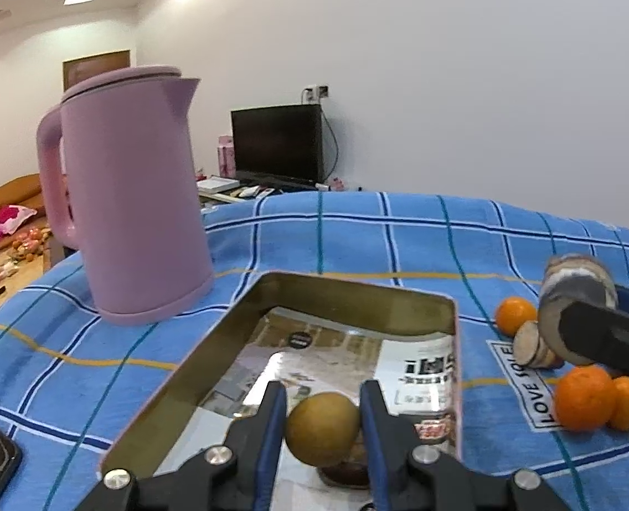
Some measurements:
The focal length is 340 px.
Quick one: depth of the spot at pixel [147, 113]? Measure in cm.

23.4 centimetres

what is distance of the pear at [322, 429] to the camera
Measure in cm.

9.9 centimetres

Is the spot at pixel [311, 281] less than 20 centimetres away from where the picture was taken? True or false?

false

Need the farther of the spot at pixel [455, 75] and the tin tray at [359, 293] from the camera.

the spot at pixel [455, 75]

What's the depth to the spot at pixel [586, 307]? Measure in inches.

3.3 inches

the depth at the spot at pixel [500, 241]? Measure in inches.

14.9 inches

